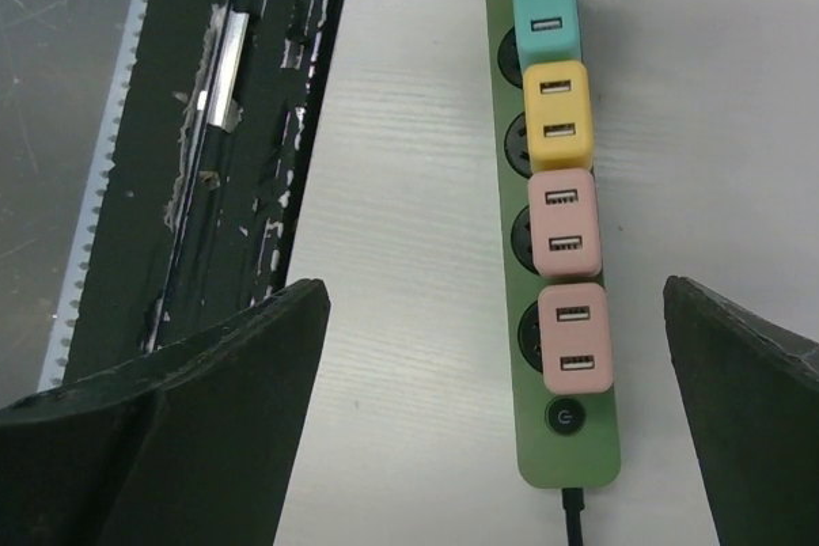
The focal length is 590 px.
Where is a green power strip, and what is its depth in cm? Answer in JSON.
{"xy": [562, 461], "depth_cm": 25.5}
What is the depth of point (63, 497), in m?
0.060
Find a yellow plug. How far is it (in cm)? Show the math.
Position in the image: (554, 83)
Endpoints: (554, 63), (563, 169)
Size in pixels = √((563 - 554)² + (169 - 63)²) = 106 px
Physical size ≈ 4.2 cm
Distance from the camera = focal length · physical size / size in pixels = 590 · 4.2 / 106 = 23.4 cm
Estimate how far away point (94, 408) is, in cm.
6.9
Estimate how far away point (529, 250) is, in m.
0.270
